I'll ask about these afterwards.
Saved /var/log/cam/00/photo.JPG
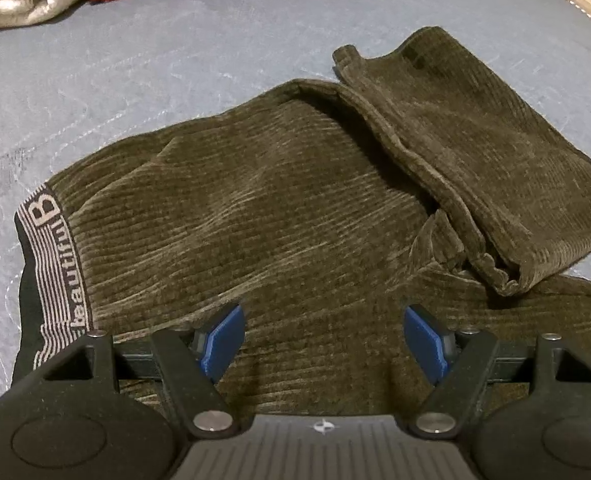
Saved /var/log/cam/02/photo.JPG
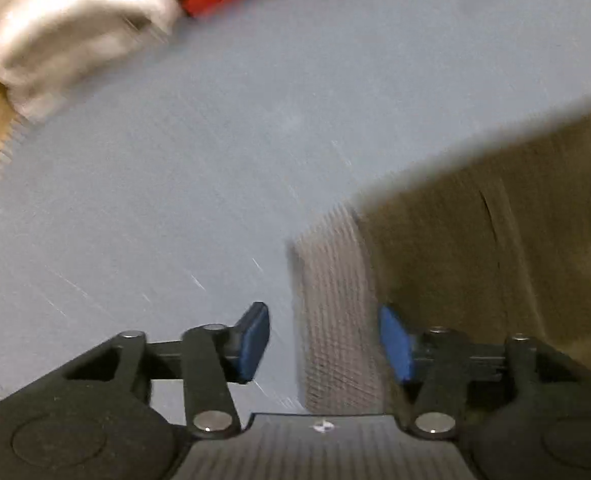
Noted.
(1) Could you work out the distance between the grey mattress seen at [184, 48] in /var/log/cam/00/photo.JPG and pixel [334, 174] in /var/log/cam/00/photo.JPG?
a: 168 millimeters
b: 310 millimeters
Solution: b: 310 millimeters
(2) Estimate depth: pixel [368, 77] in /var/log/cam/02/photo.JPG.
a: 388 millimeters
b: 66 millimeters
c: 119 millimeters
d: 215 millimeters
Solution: a: 388 millimeters
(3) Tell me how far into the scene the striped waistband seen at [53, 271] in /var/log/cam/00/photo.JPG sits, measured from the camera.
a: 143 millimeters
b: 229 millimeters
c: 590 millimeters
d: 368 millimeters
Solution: b: 229 millimeters
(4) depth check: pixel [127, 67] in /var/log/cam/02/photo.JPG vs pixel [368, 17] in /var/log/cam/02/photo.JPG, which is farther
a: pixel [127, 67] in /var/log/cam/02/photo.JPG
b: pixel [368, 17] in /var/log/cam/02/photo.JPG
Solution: a: pixel [127, 67] in /var/log/cam/02/photo.JPG
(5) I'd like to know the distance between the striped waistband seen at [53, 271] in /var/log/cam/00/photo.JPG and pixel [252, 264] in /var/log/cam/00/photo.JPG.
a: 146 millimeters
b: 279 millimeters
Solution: a: 146 millimeters
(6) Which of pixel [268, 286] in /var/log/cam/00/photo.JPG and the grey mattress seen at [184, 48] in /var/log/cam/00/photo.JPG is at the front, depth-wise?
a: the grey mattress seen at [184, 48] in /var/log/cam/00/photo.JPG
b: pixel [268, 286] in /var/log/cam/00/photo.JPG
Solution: b: pixel [268, 286] in /var/log/cam/00/photo.JPG
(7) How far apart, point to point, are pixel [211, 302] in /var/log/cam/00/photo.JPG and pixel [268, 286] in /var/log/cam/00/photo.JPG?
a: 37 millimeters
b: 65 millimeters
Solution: a: 37 millimeters
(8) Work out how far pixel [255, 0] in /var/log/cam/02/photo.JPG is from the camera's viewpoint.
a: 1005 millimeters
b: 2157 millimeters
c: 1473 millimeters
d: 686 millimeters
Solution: d: 686 millimeters
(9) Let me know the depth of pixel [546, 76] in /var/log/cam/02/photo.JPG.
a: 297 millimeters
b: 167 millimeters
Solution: a: 297 millimeters
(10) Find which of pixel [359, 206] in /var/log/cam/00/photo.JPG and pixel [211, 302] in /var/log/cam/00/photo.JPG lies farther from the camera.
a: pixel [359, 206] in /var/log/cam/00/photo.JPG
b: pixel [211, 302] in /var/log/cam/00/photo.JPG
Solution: a: pixel [359, 206] in /var/log/cam/00/photo.JPG
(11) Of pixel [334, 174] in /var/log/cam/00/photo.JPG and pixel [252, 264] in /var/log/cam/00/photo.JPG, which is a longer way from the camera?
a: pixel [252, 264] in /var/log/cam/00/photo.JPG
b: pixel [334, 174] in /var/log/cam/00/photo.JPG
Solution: b: pixel [334, 174] in /var/log/cam/00/photo.JPG
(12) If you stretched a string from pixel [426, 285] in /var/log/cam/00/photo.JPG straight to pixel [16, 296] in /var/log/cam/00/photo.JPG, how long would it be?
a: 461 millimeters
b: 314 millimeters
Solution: b: 314 millimeters
